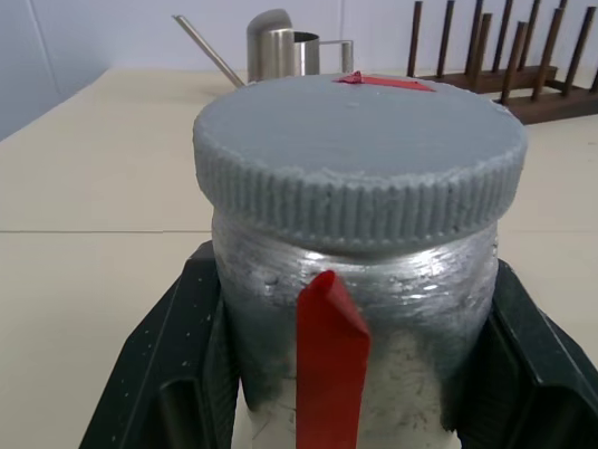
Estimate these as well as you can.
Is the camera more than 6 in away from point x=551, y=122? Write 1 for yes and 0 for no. 1
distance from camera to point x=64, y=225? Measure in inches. 9.0
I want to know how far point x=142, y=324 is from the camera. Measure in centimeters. 6.6
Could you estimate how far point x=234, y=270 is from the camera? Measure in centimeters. 6.4
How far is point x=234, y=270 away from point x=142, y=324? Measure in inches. 0.6
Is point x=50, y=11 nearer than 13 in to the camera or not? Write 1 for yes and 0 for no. 0
